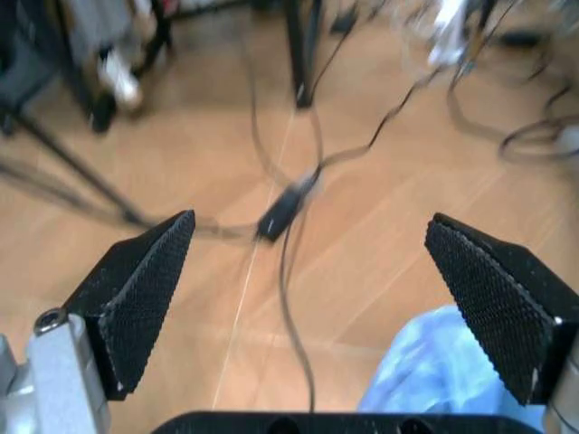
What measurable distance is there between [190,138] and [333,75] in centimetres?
55.4

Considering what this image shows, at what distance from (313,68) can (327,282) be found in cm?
74.8

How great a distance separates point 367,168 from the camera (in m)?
0.78

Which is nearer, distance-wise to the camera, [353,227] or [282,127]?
[353,227]

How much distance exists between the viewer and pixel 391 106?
0.92m

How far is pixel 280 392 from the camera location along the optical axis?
1.715 feet

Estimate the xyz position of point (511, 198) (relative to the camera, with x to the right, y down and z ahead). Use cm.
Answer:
(49.3, -3.3, 64.6)

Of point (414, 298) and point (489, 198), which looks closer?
point (414, 298)

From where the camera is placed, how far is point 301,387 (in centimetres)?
52.1

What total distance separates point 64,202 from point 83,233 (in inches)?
7.56

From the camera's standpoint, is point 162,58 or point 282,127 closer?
point 282,127

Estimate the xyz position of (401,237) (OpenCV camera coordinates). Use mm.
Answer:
(248, 31, 648)

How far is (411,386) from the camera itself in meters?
0.26

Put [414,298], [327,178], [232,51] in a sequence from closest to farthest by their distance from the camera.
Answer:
1. [414,298]
2. [327,178]
3. [232,51]

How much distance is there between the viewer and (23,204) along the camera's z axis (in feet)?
3.34

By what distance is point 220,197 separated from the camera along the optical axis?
2.763 ft

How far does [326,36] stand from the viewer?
51.13 inches

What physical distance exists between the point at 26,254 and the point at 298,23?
963 millimetres

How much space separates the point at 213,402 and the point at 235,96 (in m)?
0.88

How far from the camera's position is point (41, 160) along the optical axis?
46.32 inches

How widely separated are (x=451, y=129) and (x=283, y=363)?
2.133ft

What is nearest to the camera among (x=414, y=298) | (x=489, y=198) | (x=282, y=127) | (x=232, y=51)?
(x=414, y=298)

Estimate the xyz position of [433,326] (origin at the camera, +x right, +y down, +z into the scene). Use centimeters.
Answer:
(13.5, 7.6, 27.2)
